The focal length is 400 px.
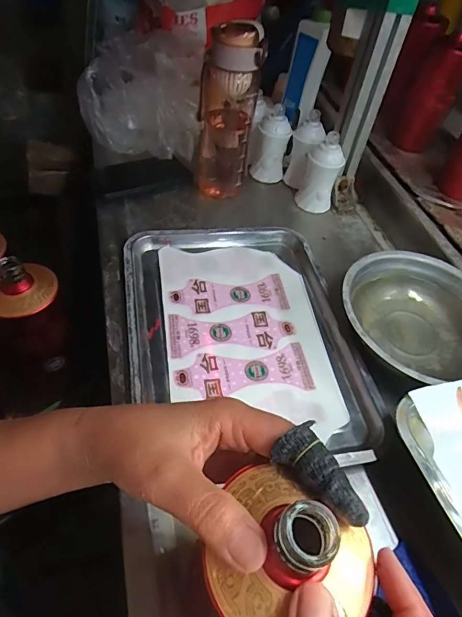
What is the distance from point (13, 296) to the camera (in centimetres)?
43.2

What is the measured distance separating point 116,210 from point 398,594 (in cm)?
56.0

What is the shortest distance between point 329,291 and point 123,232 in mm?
295

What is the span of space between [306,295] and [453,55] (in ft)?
1.652

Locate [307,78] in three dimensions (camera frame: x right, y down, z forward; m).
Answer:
(0.147, -0.440, 0.775)

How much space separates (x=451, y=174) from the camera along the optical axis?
664 mm

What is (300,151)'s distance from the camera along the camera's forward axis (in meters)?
0.660

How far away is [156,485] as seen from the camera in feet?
0.626

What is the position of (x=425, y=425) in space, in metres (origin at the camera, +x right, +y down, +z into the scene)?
(0.182, 0.109, 0.377)

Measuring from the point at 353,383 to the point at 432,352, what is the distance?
0.125 metres

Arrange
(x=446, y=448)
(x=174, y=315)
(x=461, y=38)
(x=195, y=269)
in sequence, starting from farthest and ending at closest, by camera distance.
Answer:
1. (x=461, y=38)
2. (x=195, y=269)
3. (x=174, y=315)
4. (x=446, y=448)

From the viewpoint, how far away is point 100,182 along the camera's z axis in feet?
2.120

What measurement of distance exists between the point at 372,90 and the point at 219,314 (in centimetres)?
39.0

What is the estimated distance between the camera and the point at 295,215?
65.6 centimetres

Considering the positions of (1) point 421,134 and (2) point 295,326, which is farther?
(1) point 421,134

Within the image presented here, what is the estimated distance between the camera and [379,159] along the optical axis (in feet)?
2.378

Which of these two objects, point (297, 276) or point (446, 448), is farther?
point (297, 276)

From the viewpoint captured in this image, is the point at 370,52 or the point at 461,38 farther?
the point at 461,38

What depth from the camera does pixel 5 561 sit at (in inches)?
15.03

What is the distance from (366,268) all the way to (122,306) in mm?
311

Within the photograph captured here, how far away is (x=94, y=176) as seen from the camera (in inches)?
25.32

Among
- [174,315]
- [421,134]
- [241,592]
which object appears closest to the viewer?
[241,592]

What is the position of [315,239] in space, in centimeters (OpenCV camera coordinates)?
(12.9, -10.6, 62.1)
